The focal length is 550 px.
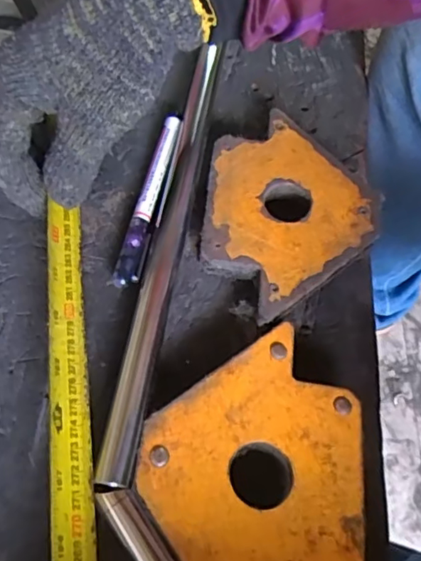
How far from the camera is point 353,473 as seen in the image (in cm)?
26.3

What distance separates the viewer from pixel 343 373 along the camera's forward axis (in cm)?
30.2

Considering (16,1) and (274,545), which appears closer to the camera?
(274,545)

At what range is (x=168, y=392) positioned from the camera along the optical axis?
0.274 meters

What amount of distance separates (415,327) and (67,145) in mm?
618

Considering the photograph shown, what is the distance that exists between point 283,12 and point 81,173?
0.456 ft

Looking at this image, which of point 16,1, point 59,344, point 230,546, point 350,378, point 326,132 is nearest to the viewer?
point 230,546

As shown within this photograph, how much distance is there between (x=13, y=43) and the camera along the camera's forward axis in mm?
259

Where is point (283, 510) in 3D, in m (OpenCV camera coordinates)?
(0.032, 0.101, 0.253)

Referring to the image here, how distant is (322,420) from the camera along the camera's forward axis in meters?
0.272

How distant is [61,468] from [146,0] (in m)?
0.223

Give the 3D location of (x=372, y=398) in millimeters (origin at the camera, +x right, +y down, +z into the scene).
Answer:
(85, 61, 298)

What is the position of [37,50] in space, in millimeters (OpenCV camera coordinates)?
(-86, -114, 256)

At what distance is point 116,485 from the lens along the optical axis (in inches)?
9.79

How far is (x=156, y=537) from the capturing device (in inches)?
9.63

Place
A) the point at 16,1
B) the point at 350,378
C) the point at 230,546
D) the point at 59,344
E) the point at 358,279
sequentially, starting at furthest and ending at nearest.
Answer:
the point at 16,1, the point at 358,279, the point at 350,378, the point at 59,344, the point at 230,546

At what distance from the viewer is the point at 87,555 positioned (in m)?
0.238

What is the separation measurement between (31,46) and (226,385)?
194mm

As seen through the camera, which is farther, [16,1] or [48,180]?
[16,1]

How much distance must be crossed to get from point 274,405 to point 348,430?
36 millimetres

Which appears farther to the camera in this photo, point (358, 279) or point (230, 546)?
point (358, 279)

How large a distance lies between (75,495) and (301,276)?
0.158 metres

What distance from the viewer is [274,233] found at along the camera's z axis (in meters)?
0.318
